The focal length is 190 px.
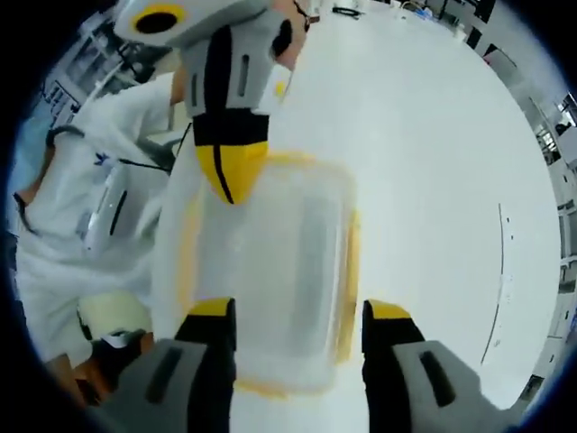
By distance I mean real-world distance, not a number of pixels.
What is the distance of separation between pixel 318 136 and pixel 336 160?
0.145 feet

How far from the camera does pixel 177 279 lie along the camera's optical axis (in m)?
0.211

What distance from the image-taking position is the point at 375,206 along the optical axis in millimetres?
213

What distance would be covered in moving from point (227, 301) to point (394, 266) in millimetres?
181

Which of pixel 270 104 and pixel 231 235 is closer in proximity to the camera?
pixel 270 104

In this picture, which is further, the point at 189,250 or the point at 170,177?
the point at 170,177

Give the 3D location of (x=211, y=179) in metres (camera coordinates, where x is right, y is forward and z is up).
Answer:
(-0.062, 0.124, 0.028)

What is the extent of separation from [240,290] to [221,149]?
0.160 metres

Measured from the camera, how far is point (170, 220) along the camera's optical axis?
0.755ft

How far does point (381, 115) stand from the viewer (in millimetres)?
245

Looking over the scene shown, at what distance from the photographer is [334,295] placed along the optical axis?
19.4cm

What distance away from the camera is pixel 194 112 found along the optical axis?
9.8 centimetres

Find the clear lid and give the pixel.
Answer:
(270, 262)

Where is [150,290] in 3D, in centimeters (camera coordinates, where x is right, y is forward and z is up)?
(-23.1, 21.3, -11.0)

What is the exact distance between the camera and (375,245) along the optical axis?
0.203 metres

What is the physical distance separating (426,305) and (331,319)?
0.125 m

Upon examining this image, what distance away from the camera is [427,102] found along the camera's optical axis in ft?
0.823

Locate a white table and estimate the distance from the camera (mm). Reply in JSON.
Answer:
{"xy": [433, 162], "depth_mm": 221}
